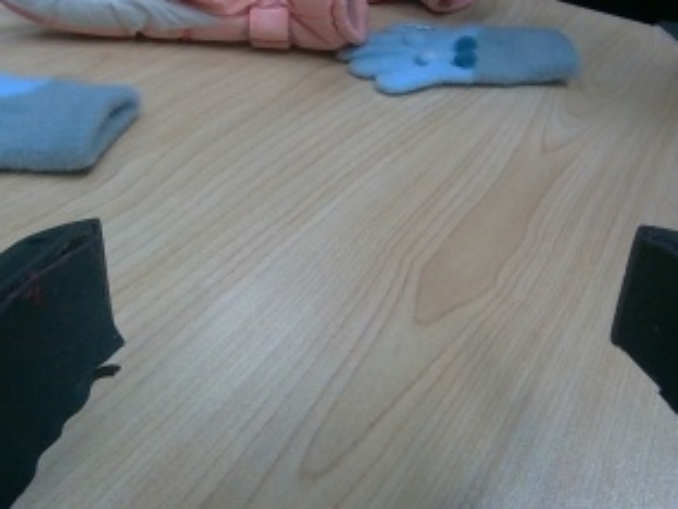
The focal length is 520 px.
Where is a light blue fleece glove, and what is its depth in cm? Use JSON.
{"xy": [412, 55], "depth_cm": 29.2}
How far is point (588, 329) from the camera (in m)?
0.164
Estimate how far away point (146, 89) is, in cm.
25.8
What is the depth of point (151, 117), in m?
0.238
